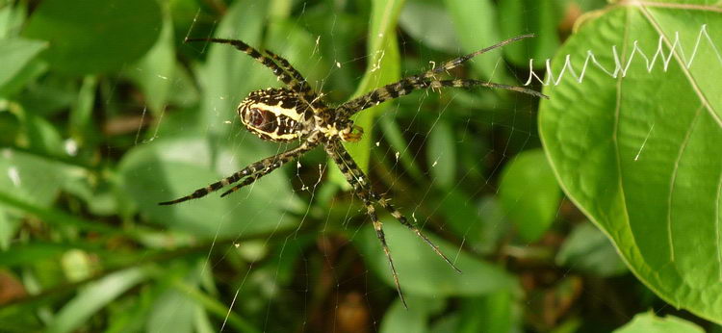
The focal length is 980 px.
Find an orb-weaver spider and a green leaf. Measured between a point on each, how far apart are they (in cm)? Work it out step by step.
Orb-weaver spider: pixel (330, 127), depth ~ 18.0 cm
Green leaf: pixel (196, 173), depth ~ 18.4 cm
Gap across the image ~ 2.7 cm
Depth gap = 18.4 - 18.0 = 0.4 cm
Straight-line distance = sqrt(gap across the image**2 + depth gap**2) = sqrt(2.7**2 + 0.4**2) = 2.7 cm
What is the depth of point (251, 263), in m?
0.207
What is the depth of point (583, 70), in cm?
14.5
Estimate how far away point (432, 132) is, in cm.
19.9
